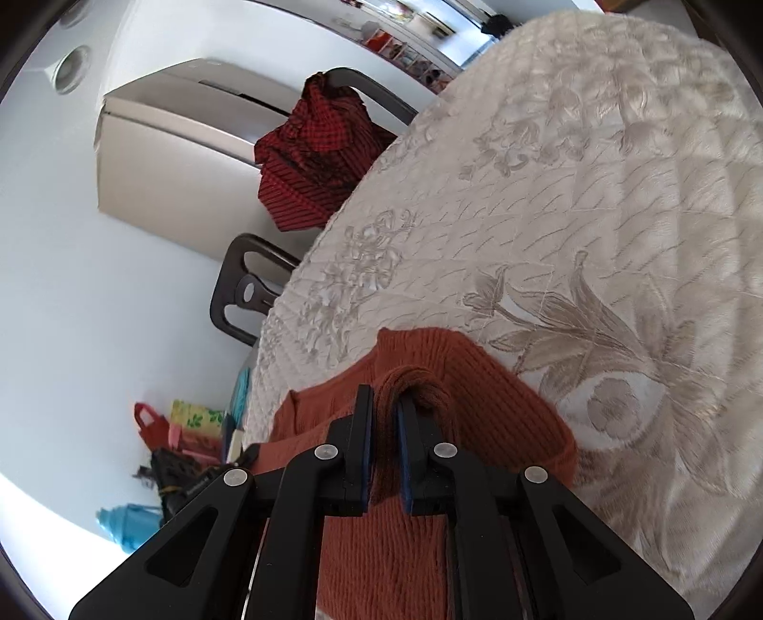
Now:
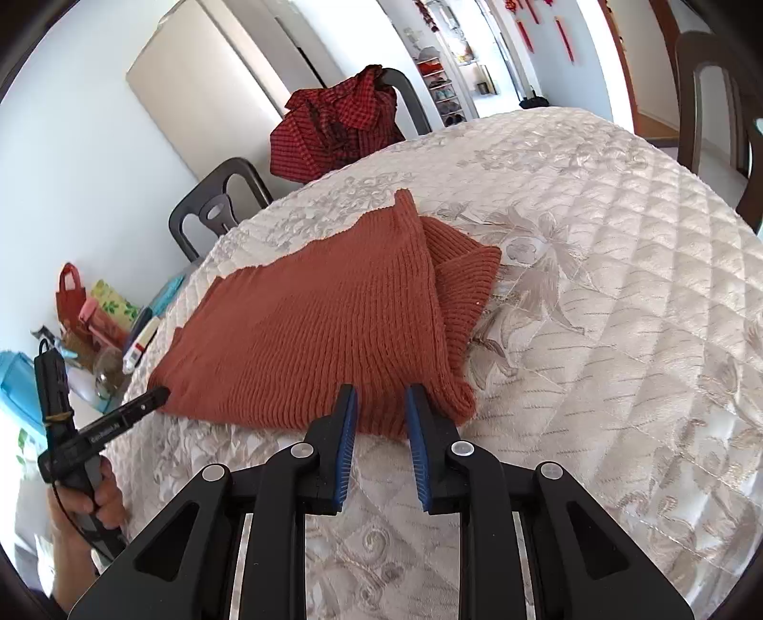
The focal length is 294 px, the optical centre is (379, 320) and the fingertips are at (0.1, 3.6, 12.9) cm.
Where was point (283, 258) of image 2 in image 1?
[319, 383]
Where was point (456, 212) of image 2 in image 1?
[490, 299]
